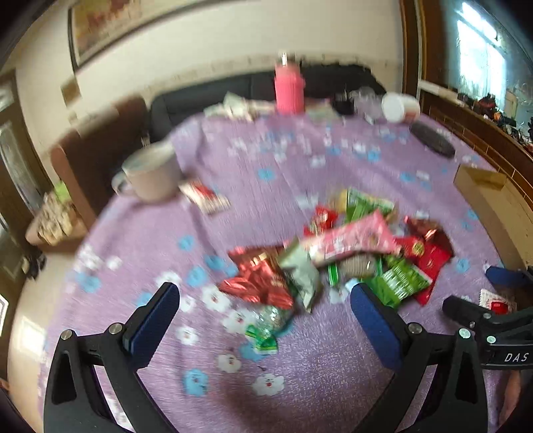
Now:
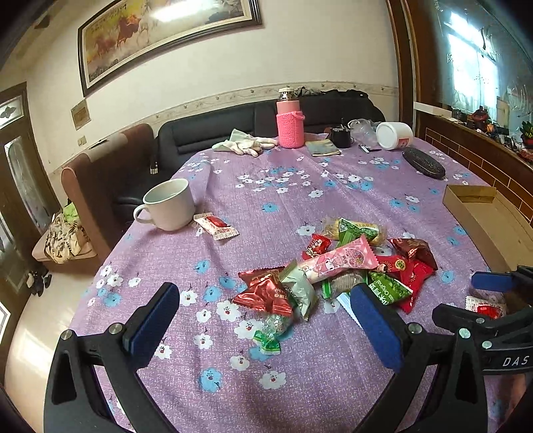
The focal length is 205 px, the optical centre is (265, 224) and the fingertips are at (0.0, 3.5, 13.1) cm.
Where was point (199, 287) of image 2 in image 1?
[183, 269]
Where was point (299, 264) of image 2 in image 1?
[301, 243]
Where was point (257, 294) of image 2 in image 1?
[250, 281]
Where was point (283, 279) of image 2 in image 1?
[282, 263]
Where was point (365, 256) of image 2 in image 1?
[380, 237]
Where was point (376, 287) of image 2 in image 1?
[394, 276]
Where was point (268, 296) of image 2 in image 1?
[264, 283]
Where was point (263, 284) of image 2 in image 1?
[258, 268]
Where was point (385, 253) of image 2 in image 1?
[399, 234]
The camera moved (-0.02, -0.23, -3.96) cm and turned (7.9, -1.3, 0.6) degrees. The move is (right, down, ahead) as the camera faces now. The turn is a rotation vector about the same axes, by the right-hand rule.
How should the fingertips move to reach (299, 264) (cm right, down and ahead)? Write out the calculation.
Match in image 1: (301, 243)
Lens distortion: small
With the camera's turn undone = (301, 243) rotated by (-7.9, 1.3, -0.6) degrees = (307, 272)
Parallax in x = 307 - 299 = 8 px, too small to triangulate
Estimated depth ~ 21.8 cm
Right of the camera ~ 3.8 cm
Down from the camera ~ 4.4 cm
Offset = (right, down, depth) - fingertips = (3.8, 4.4, 21.8) - (0.0, 3.5, 13.1) = (3.8, 0.9, 8.7) cm
Between the fingers? no
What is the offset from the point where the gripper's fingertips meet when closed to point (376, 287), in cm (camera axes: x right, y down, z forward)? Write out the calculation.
Match in image 1: (394, 276)
Lens distortion: too large to triangulate
Estimated depth ~ 15.8 cm
Right of the camera ~ 10.0 cm
Down from the camera ~ 5.7 cm
Offset = (right, down, depth) - fingertips = (10.0, 5.7, 15.8) - (0.0, 3.5, 13.1) = (10.0, 2.2, 2.7) cm
Between the fingers? no
